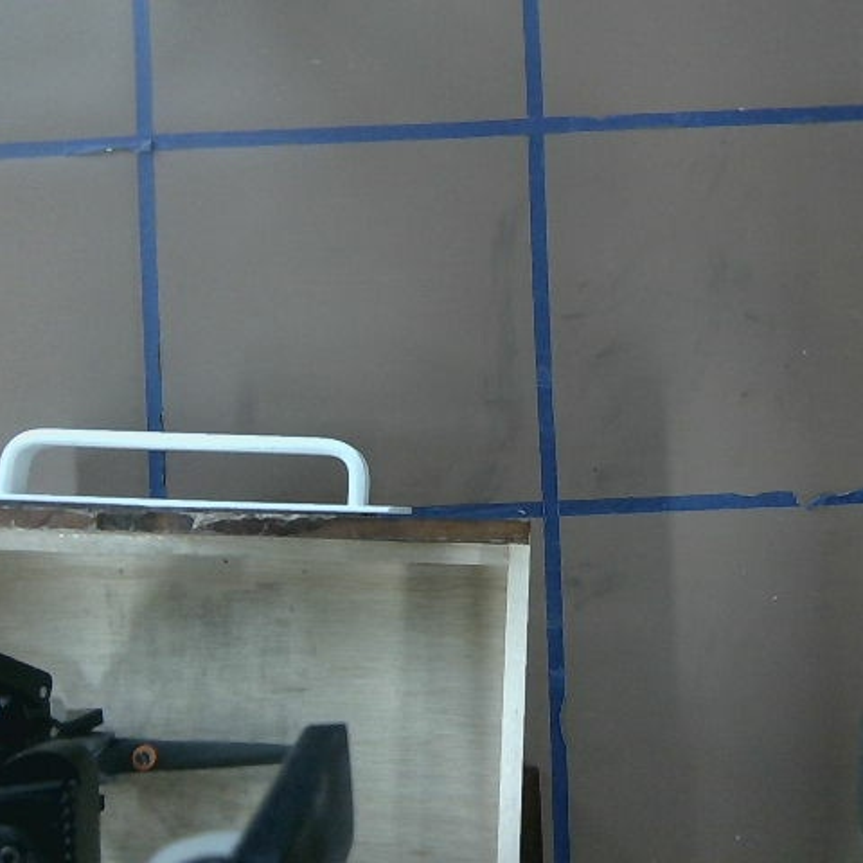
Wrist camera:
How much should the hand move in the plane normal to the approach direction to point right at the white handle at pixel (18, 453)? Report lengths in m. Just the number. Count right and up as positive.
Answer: -0.248, 0.028
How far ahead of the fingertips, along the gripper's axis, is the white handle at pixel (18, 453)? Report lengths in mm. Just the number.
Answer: 221
